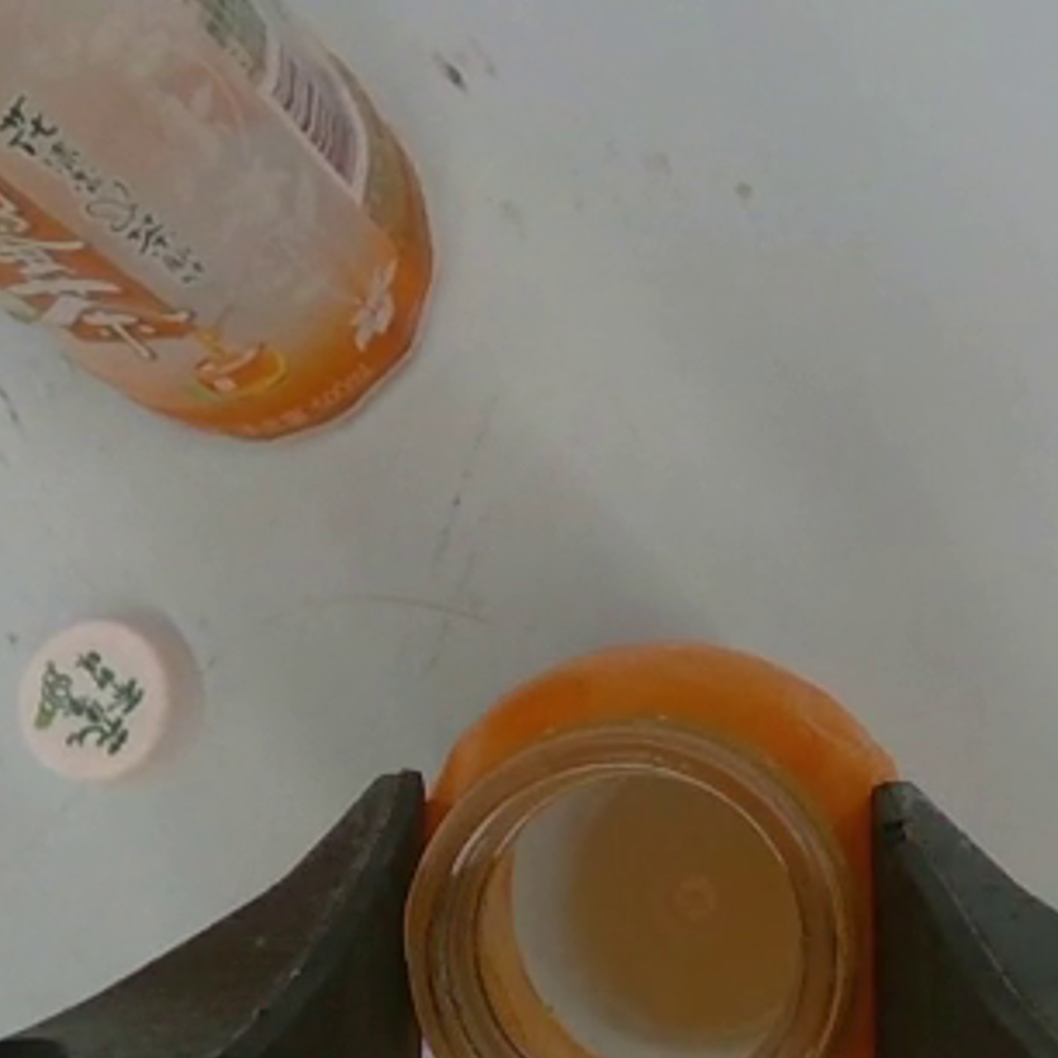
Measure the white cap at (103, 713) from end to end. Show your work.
Actual span ≈ 2.8 cm
Opposite edges: (103, 620), (103, 779)
Span in the image = 779 - 620 = 159 px
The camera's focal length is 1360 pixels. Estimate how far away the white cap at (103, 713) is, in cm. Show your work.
Depth = focal length × actual span / span in the image = 1360 × 2.8 / 159 = 23.9 cm
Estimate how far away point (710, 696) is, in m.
0.144
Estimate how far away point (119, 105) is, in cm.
14.9
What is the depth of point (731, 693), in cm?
14.5
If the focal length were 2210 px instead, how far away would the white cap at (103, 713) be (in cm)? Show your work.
Depth = focal length × actual span / span in the image = 2210 × 2.8 / 159 = 38.9 cm
